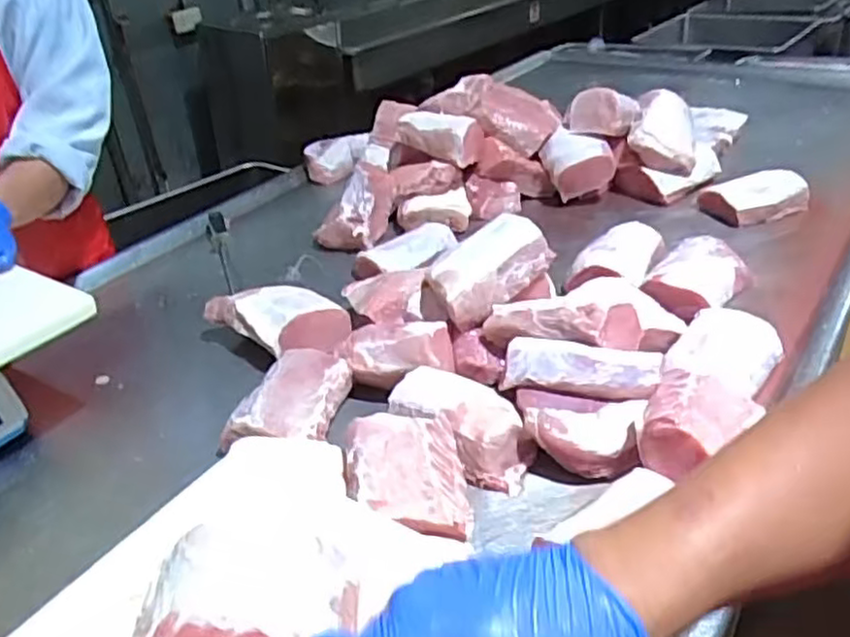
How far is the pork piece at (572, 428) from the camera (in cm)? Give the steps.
Endpoints: (515, 392), (647, 405)
Physical size ≈ 14.3 cm
Apparent size = √((647 - 515)² + (405 - 392)²) = 133 px
Focal length ≈ 710 px
Depth = focal length · physical size / apparent size = 710 · 14.3 / 133 = 76.3 cm
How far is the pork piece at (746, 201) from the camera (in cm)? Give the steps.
Endpoints: (702, 211), (807, 182)
Physical size ≈ 19.3 cm
Apparent size = √((807 - 702)² + (211 - 182)²) = 109 px
Depth = focal length · physical size / apparent size = 710 · 19.3 / 109 = 125.7 cm
